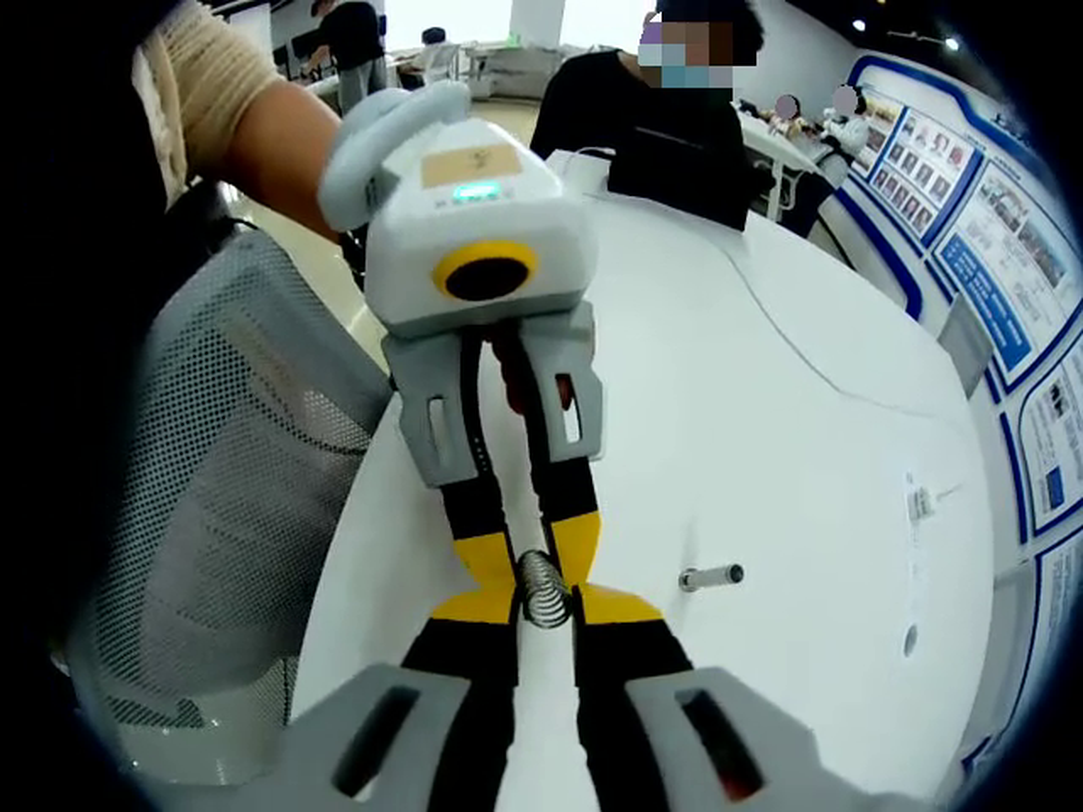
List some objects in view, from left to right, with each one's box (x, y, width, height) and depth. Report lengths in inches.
black laptop: [607, 127, 146, 105]; 15.2 in
metal cylinder: [679, 565, 66, 27]; 7.9 in

